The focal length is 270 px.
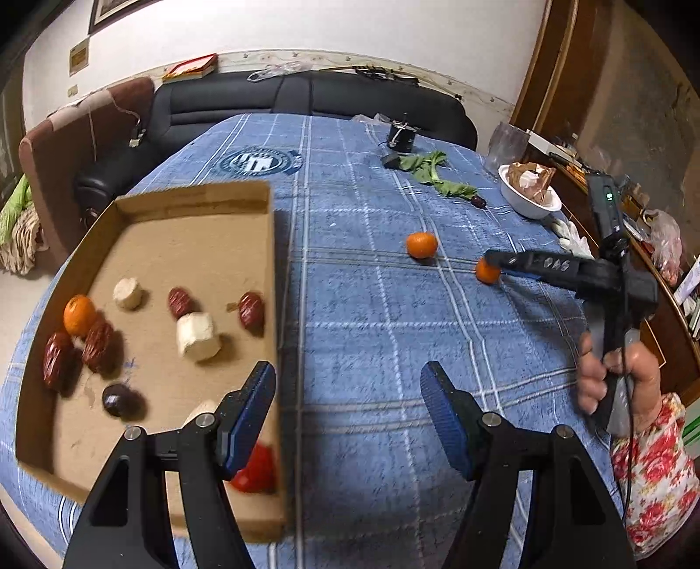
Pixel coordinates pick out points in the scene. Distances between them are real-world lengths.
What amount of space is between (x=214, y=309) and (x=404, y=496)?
18.8 cm

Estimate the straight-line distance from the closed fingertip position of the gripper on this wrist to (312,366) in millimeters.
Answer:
59

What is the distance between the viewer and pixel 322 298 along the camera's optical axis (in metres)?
0.223

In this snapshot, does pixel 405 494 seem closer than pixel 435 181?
Yes

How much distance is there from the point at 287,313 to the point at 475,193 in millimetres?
415

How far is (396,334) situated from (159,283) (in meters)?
0.209

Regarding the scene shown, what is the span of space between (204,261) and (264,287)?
2.67 inches

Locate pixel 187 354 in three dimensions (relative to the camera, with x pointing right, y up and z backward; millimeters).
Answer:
(-101, -38, -145)

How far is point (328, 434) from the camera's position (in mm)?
152

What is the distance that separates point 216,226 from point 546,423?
0.374 m

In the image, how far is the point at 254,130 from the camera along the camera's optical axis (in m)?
0.482

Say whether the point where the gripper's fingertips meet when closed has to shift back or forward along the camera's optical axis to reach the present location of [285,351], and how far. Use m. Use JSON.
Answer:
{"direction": "forward", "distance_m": 0.055}

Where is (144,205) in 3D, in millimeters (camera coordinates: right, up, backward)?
(-236, 103, -232)

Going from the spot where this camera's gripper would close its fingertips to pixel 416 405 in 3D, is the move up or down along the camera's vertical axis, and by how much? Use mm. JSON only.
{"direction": "down", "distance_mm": 43}

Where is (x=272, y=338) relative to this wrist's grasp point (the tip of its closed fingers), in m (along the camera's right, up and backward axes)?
(-0.045, 0.009, -0.024)

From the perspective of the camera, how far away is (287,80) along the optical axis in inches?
39.04

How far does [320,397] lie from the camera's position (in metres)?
0.167

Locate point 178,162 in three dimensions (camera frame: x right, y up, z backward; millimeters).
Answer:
(-286, 223, -347)

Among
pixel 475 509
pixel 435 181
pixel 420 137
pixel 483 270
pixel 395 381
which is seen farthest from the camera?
pixel 420 137

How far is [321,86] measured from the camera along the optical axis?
101.9cm

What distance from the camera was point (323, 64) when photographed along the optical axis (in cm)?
105.6

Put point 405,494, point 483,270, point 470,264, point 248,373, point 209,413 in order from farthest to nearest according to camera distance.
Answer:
point 470,264 > point 483,270 > point 248,373 > point 405,494 > point 209,413

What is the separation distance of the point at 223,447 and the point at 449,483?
0.484ft

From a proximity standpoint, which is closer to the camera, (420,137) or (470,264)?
(470,264)

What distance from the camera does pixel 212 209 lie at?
0.263 metres

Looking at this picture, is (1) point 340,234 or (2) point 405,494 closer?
(2) point 405,494

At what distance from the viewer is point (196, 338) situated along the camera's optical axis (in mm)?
142
